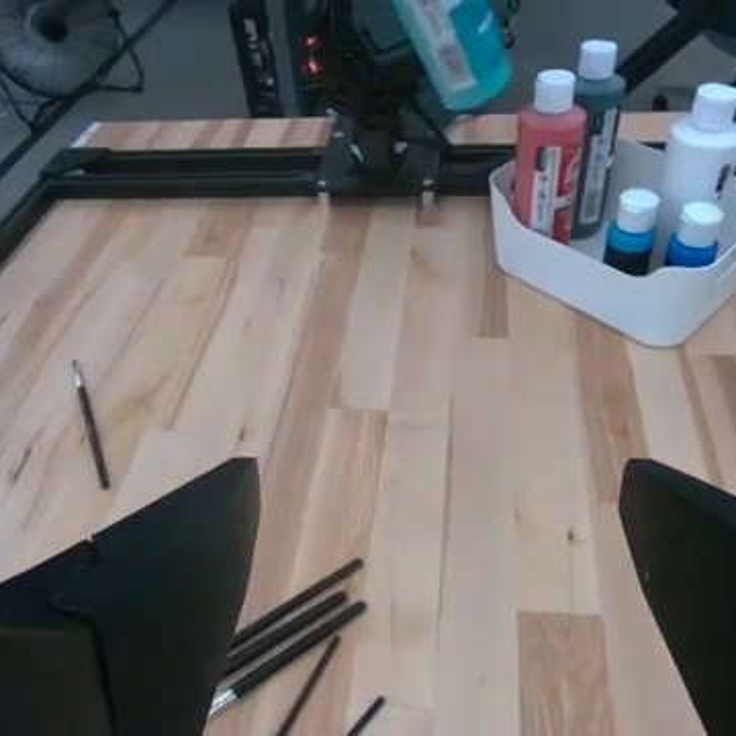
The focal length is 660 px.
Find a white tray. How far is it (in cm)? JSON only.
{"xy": [657, 307], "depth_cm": 48.1}
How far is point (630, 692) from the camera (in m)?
0.336
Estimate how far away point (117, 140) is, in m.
0.819
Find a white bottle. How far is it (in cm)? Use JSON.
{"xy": [706, 142], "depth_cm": 44.5}
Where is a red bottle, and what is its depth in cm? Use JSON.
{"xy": [550, 119], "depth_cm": 48.4}
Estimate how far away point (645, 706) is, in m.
0.331
